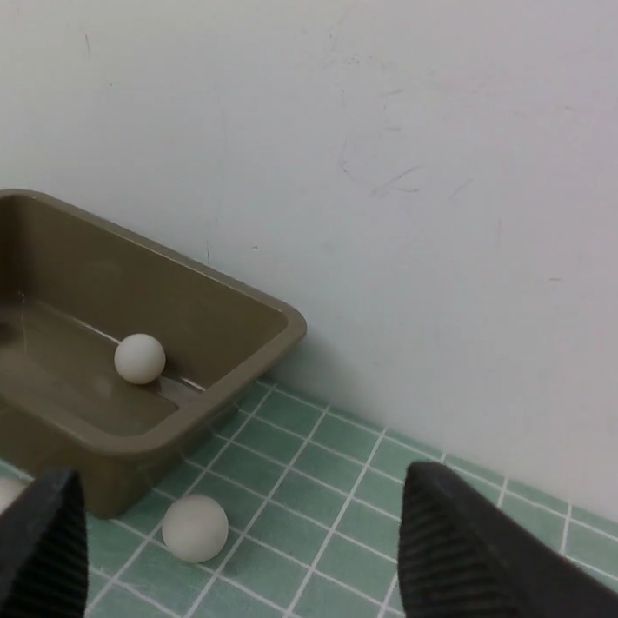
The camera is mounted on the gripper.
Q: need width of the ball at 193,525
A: 34 mm
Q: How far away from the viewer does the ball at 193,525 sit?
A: 405 mm
